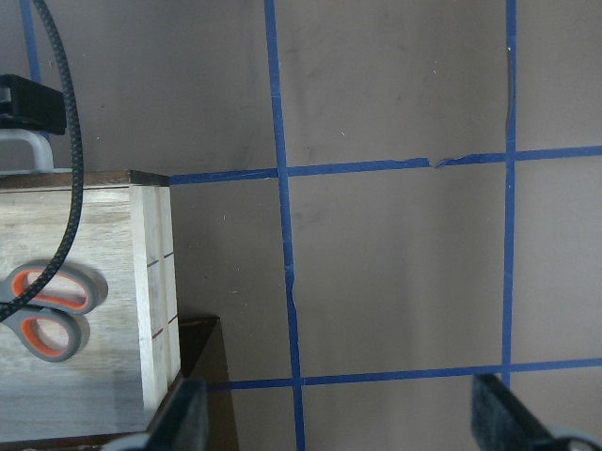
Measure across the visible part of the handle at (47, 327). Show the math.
True size ≈ 4.1 cm
Edge pixels: (28, 347), (63, 313)
Size in the image = √((63 - 28)² + (347 - 313)²) = 49 px
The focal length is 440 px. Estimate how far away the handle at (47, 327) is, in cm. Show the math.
Depth = focal length × true size / size in the image = 440 × 4.1 / 49 = 36.8 cm
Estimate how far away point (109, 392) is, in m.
0.364
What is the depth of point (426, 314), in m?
0.487
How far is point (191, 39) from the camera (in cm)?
43.3
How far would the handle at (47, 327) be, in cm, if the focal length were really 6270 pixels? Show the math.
Depth = focal length × true size / size in the image = 6270 × 4.1 / 49 = 524.6 cm
